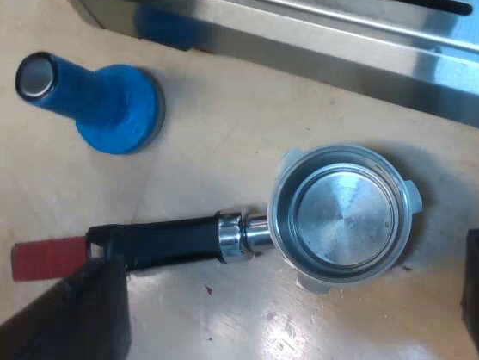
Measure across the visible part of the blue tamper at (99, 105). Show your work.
True size: about 7.5 cm
Endpoints: (17, 93), (164, 116)
Size in the image = sqrt((164 - 17)^2 + (116 - 93)^2) = 149 px
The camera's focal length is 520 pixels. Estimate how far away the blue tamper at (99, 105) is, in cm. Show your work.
Distance = focal length * true size / size in the image = 520 * 7.5 / 149 = 26.2 cm
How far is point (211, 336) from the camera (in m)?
0.27
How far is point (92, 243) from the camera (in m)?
0.26
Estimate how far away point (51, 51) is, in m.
0.32
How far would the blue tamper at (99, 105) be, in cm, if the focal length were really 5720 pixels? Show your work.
Distance = focal length * true size / size in the image = 5720 * 7.5 / 149 = 287.9 cm
